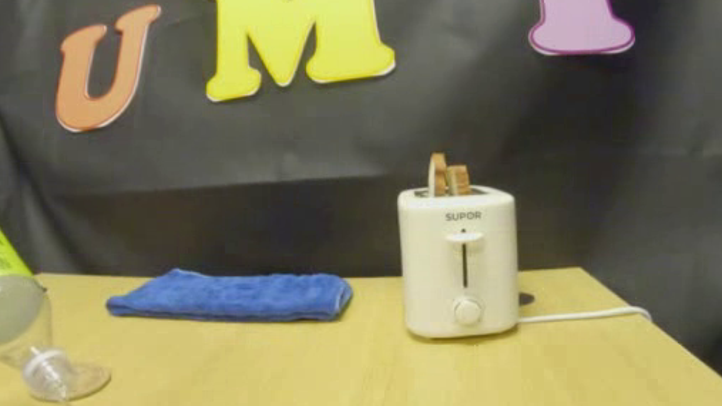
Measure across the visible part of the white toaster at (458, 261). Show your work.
Real size ≈ 11.8 cm
Opposite edges: (402, 265), (517, 258)
Size in pixels = sqrt((517 - 402)^2 + (265 - 258)^2) = 115 px
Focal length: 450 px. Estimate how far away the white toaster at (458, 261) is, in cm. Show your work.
Distance = focal length * real size / size in pixels = 450 * 11.8 / 115 = 46.2 cm
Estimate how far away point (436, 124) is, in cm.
64.7
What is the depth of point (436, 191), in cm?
53.2
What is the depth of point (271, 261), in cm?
75.3
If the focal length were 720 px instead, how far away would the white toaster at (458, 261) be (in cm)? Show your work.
Distance = focal length * real size / size in pixels = 720 * 11.8 / 115 = 73.9 cm
